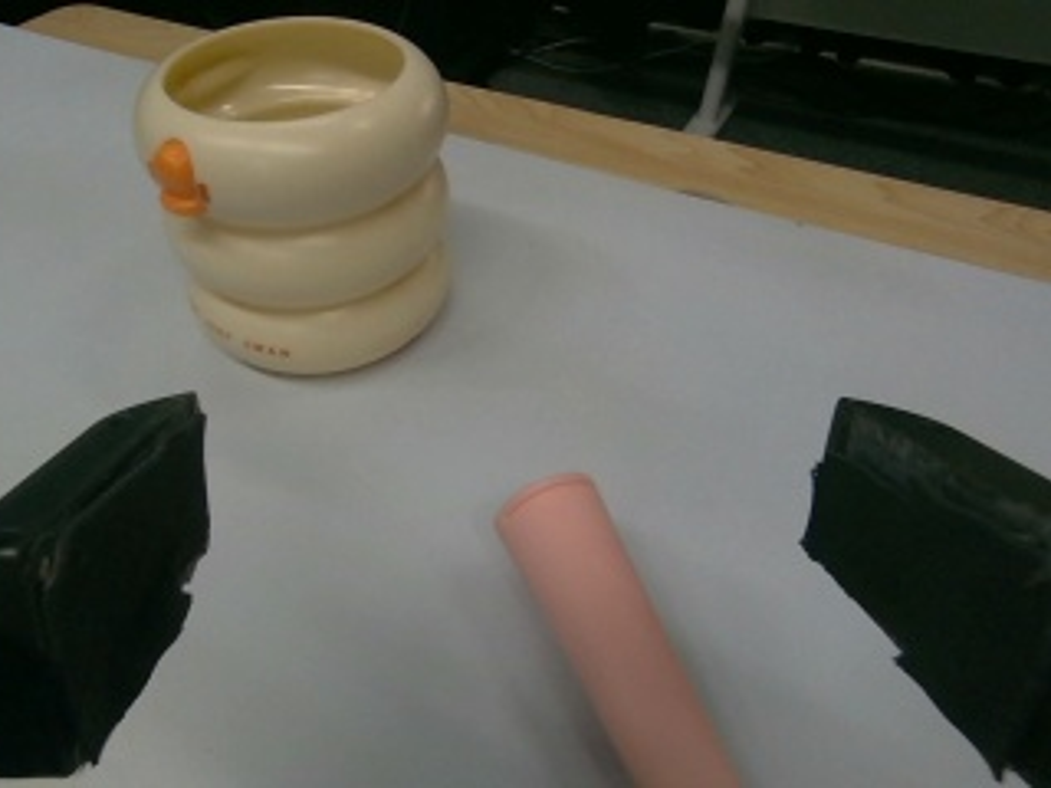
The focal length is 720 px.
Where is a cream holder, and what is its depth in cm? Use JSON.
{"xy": [293, 185], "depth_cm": 20.6}
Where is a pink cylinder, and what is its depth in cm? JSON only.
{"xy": [612, 635], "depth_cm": 16.9}
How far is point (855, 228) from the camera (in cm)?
35.4
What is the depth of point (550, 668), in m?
0.195
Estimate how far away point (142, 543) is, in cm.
7.3
